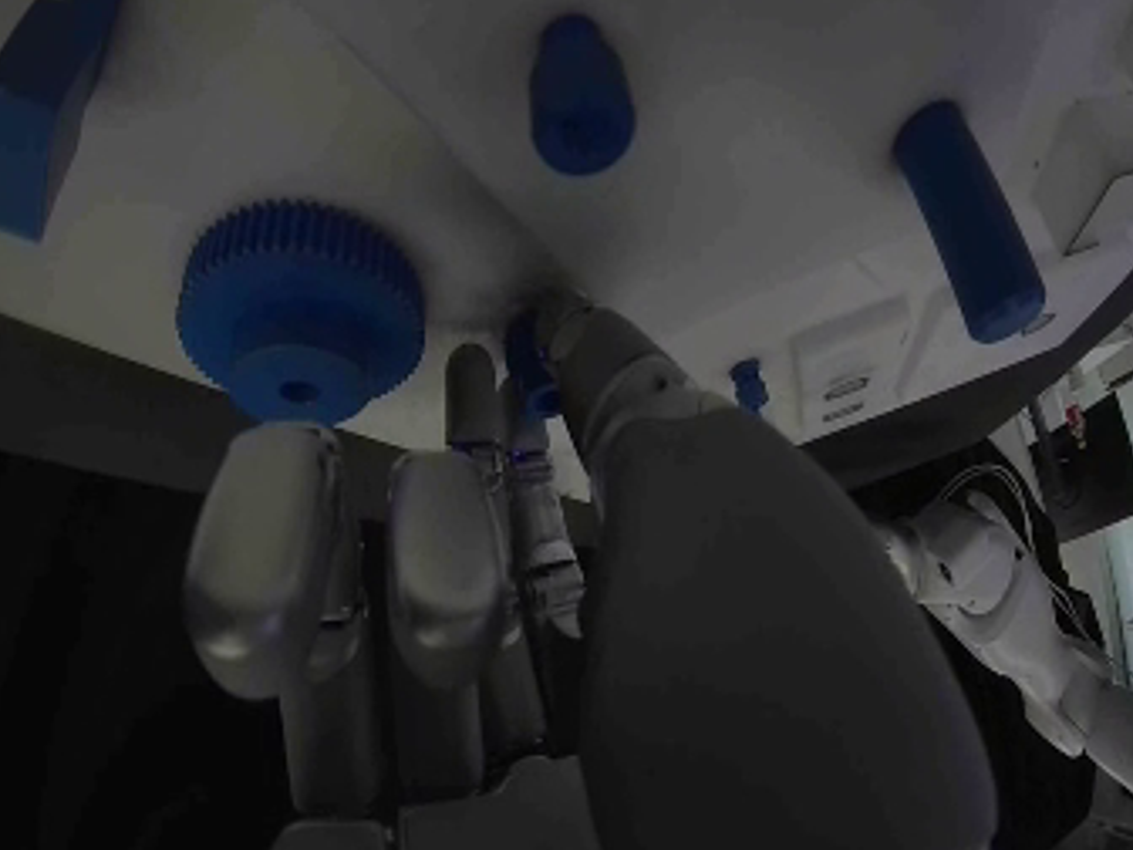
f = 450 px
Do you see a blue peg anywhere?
Yes.
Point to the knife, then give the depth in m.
Not in view.
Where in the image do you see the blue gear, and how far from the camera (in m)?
(298,301), 0.081 m
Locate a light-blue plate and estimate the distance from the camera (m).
Not in this picture.
